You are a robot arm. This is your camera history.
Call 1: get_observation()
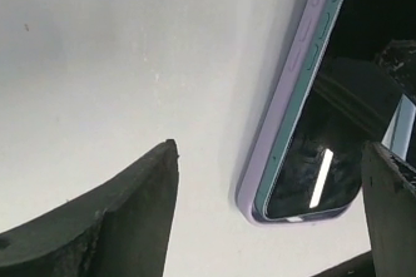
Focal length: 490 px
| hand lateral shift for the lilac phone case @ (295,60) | right 12 millimeters |
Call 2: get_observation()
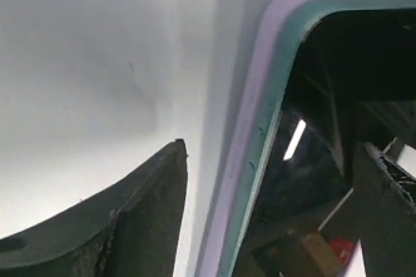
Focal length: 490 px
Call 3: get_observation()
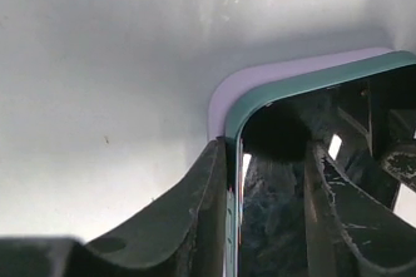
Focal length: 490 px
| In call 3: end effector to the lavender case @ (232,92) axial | 12 millimeters |
